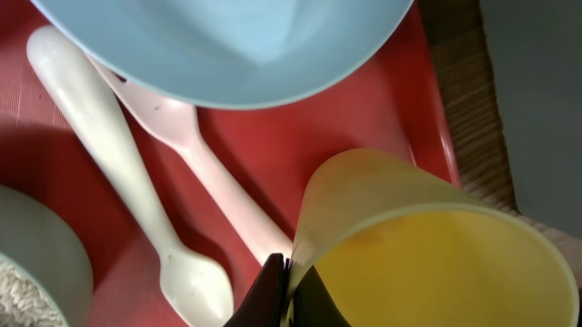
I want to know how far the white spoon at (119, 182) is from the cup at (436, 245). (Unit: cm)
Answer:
13.3 centimeters
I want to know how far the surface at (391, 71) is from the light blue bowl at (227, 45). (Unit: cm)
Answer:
7.8 centimeters
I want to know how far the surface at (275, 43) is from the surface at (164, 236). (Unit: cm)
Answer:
10.0 centimeters
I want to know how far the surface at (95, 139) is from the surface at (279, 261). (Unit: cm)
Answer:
9.1 centimeters
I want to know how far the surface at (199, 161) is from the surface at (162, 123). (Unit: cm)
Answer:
2.2 centimeters
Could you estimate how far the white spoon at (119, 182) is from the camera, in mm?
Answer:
125 millimeters
